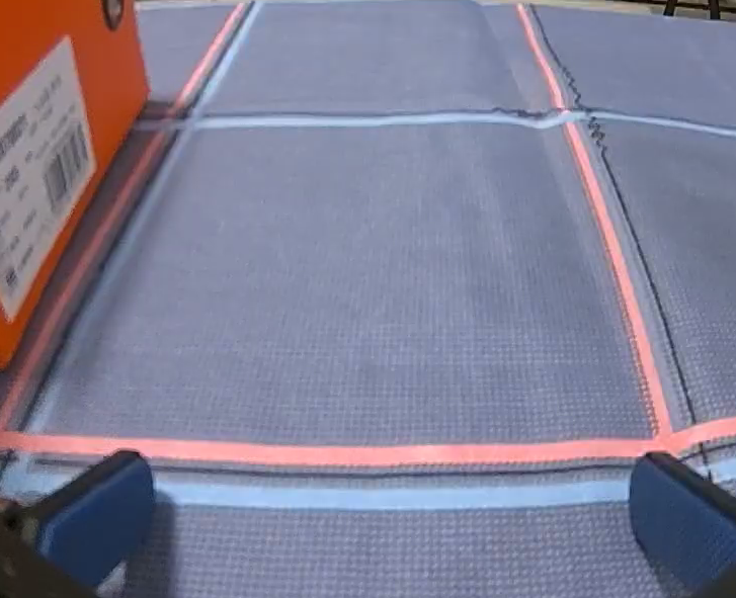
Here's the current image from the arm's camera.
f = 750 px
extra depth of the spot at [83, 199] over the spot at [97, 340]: 45 millimetres
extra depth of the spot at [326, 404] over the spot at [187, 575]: 38 millimetres
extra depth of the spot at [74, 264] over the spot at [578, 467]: 66 millimetres
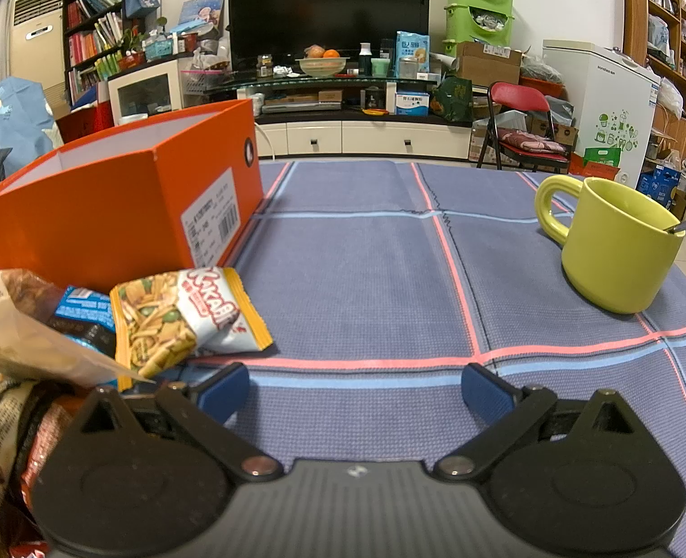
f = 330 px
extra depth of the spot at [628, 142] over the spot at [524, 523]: 1186 millimetres
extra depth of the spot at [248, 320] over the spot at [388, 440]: 41 millimetres
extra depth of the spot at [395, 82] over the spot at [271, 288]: 1087 millimetres
